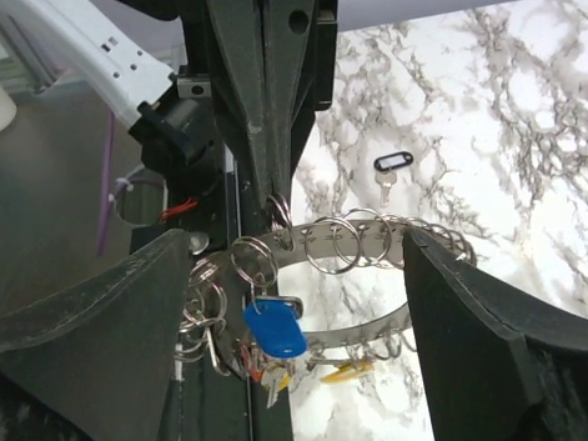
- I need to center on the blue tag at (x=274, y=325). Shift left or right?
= left
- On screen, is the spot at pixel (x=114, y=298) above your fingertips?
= No.
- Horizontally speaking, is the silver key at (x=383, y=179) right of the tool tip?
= Yes.
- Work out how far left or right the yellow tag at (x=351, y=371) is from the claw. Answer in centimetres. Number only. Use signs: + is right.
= 4.0
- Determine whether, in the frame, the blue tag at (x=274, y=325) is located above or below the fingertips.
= Below.
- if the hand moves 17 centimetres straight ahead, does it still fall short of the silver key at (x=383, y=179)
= Yes.
